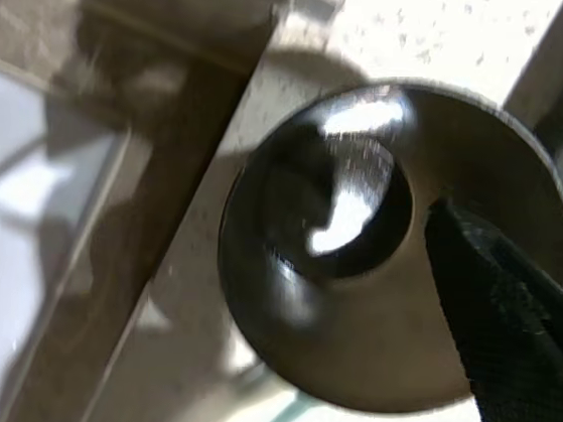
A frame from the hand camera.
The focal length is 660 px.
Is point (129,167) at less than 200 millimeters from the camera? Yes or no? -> no
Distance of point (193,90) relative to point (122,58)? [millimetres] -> around 62 millimeters
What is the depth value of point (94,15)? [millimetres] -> around 504 millimeters
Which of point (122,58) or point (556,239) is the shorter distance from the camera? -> point (556,239)
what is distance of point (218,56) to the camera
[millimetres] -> around 504 millimeters
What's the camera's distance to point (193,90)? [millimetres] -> around 510 millimeters
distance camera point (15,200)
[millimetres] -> around 487 millimeters
